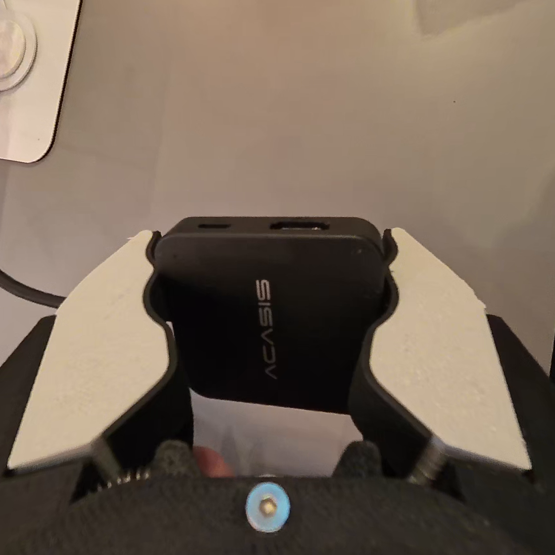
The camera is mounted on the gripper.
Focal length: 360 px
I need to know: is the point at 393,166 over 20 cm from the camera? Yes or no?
yes

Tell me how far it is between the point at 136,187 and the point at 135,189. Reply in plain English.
Looks like 0.3 cm.

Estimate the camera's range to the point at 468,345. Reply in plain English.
Close to 8.0 cm.

